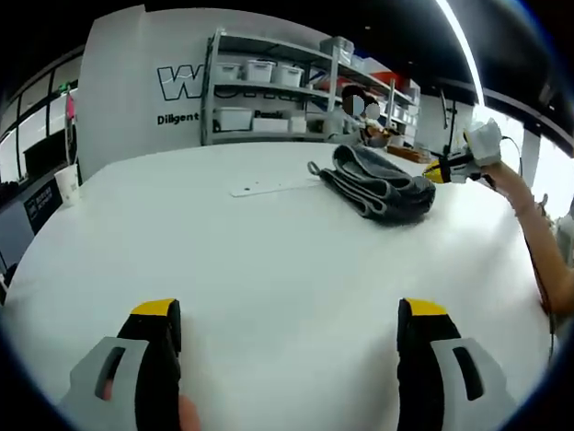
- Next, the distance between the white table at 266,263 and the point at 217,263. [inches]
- About 1.9 in apart.
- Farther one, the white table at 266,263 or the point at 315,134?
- The more distant is the point at 315,134.
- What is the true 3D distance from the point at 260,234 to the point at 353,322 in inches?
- Around 5.5 in, point to point.
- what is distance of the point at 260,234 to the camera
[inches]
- 8.8 in, roughly.
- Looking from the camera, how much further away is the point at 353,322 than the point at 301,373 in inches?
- It's 1.4 in deeper.
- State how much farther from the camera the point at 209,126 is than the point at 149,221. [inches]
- It's 56.6 in deeper.
